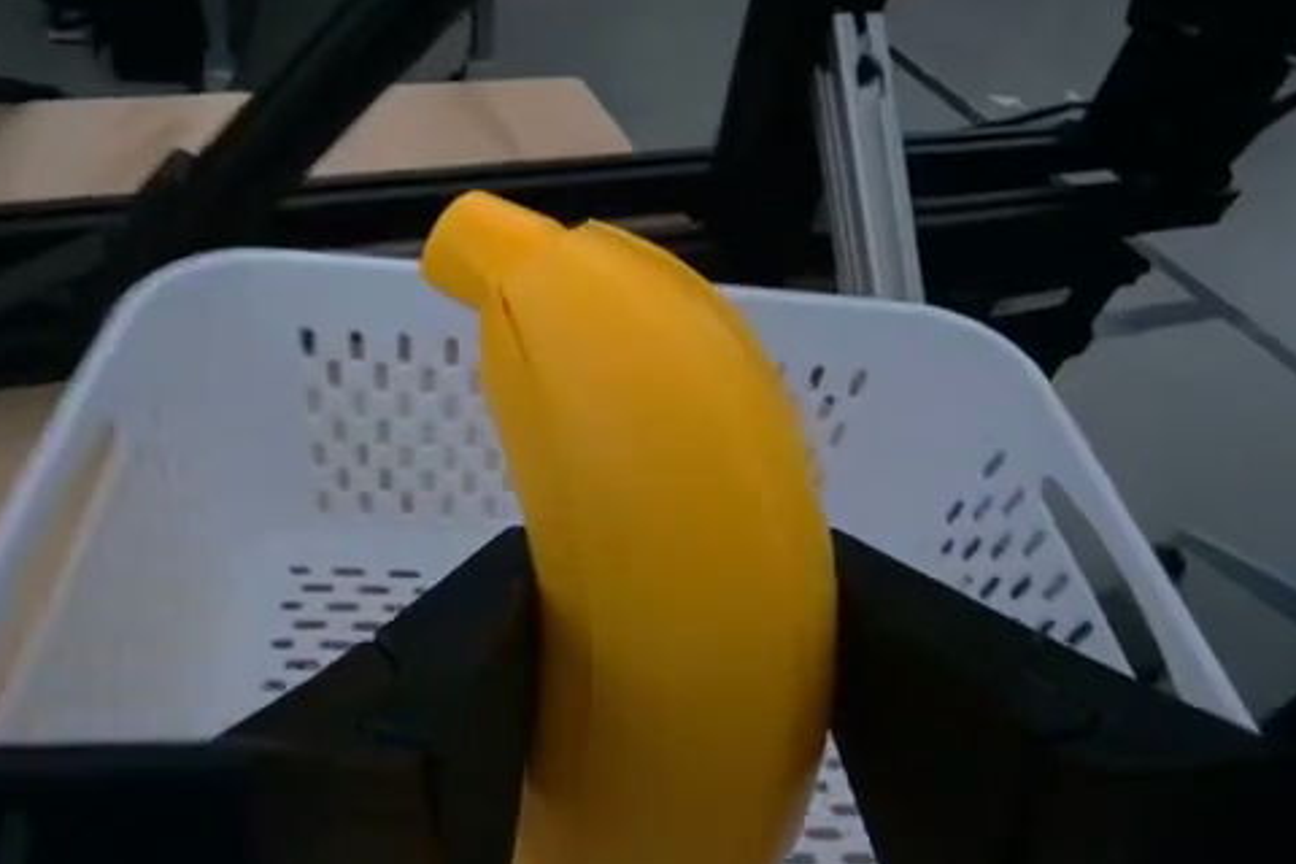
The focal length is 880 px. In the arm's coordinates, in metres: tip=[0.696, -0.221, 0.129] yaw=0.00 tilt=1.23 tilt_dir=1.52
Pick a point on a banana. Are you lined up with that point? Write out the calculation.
Banana: pixel (657, 525)
Where the gripper would land if lowered vertically: (675, 576)
Gap right in the picture ≈ -0.007 m
Gap up in the picture ≈ -0.014 m, after correcting for the viewing angle (in raw pixels, the point is above the landing spot)
Picture right, in the arm's axes = (cos(yaw), sin(yaw)) = (cos(0.00), sin(0.00)) = (1.000, 0.000)
Picture up, in the arm's axes = (-sin(yaw), cos(yaw)) = (0.000, 1.000)
Move = gap right × picture right + gap up × picture up = -0.007 × (1.000, 0.000) + (-0.014) × (0.000, 1.000) = (-0.007, -0.014) m
Goal = tip + move = (0.696, -0.221) + (-0.007, -0.014) = (0.689, -0.235) m
Distance to move = √((-0.007)² + (-0.014)²) = 0.016 m
Lined up (within 0.02 m)? 0.016 < 0.02, so yes
